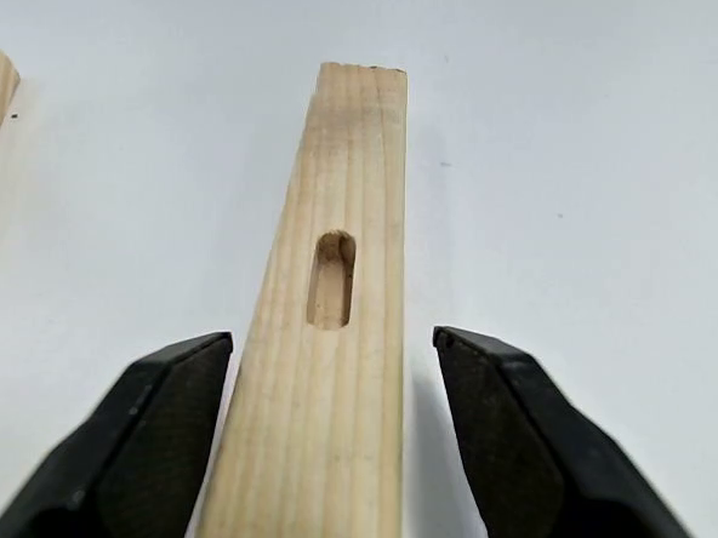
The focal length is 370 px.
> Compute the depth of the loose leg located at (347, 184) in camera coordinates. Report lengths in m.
Approximately 0.117 meters
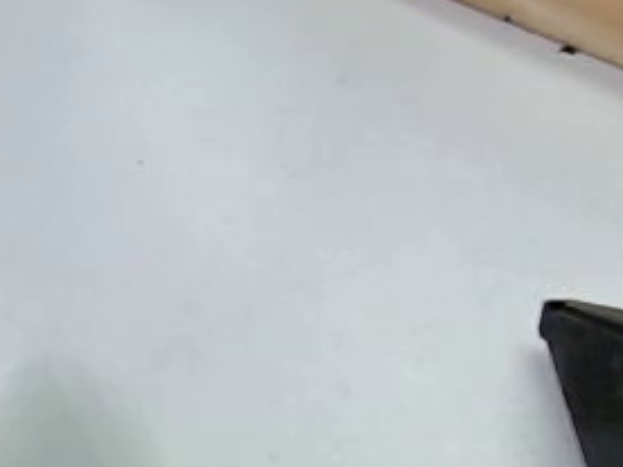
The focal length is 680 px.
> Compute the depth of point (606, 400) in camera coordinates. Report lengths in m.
Approximately 0.084 meters
